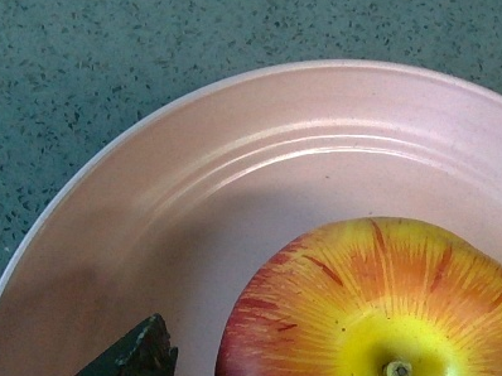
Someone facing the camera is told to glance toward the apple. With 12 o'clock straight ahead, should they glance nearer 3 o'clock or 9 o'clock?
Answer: 9 o'clock
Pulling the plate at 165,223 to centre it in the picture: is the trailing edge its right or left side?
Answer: left
